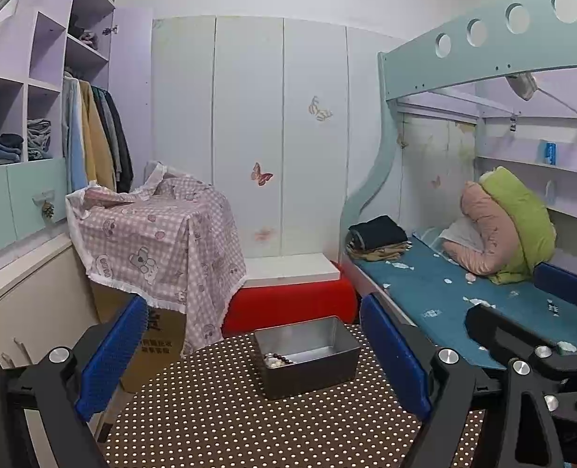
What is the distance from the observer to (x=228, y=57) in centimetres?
142.2

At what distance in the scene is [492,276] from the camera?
128.5cm

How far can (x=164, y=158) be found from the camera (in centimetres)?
151.0

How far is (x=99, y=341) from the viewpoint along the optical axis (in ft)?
0.252

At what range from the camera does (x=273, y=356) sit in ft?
1.487

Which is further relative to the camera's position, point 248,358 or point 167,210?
point 167,210

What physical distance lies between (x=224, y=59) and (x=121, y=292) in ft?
4.392

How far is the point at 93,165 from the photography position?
0.972 m

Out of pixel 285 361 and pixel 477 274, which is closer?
pixel 285 361

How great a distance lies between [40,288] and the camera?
60.9 centimetres

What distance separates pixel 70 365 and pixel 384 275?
4.917 ft

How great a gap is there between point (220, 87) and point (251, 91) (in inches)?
7.15

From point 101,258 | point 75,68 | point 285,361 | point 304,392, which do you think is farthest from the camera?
point 75,68

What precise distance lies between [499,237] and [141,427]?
1623 mm

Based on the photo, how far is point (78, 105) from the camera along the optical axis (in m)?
0.867

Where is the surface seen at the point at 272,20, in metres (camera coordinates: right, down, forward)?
(-0.057, -1.262, 1.400)

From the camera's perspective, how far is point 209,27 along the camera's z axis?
4.397 ft

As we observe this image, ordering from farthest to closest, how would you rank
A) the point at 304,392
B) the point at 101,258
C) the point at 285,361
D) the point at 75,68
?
1. the point at 75,68
2. the point at 101,258
3. the point at 285,361
4. the point at 304,392

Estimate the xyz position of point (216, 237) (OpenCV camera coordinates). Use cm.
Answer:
(-31.1, 1.8, 125.0)

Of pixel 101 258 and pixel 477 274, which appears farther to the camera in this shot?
pixel 477 274

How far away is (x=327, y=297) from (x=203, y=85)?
1.362 m

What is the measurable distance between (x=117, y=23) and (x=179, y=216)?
131.2 centimetres

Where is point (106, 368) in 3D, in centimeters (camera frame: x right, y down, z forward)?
(-5.7, 4.5, 7.4)
